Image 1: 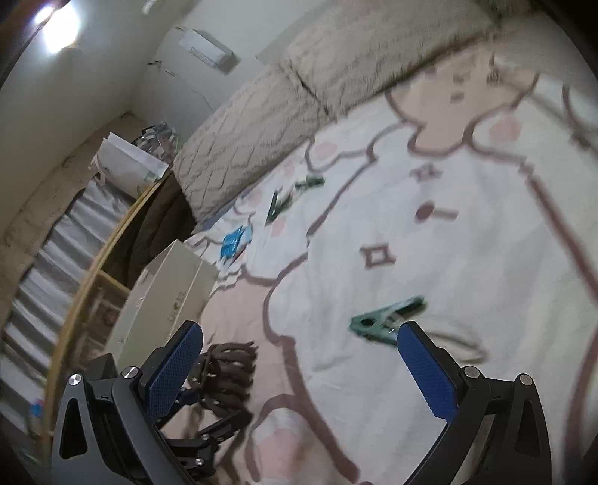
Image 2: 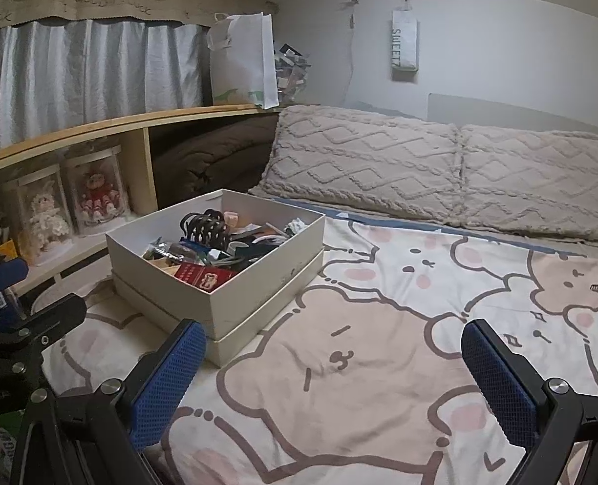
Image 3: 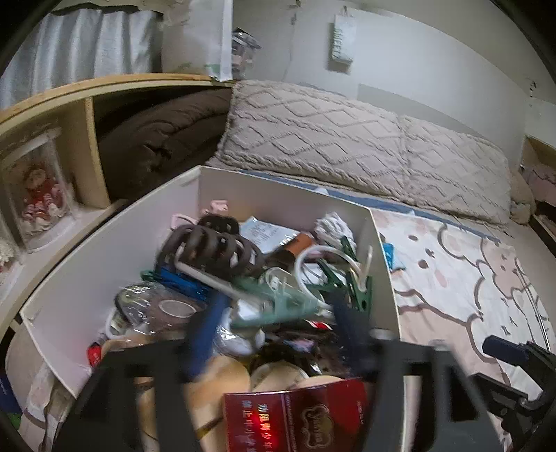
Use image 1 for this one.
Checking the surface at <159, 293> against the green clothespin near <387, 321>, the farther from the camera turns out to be the surface at <159, 293>.
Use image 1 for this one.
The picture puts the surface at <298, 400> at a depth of 5.7 in.
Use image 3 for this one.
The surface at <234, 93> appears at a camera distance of 24.9 in.
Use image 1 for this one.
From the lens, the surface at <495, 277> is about 3.8 in away.
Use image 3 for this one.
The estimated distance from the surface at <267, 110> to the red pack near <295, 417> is 29.0 in.
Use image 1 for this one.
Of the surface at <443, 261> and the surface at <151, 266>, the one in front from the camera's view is the surface at <443, 261>.
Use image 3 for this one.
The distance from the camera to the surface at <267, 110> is 24.0 in.
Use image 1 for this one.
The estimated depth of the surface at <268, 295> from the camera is 10.1 in.
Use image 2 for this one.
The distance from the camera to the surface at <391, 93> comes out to 49.9 in.
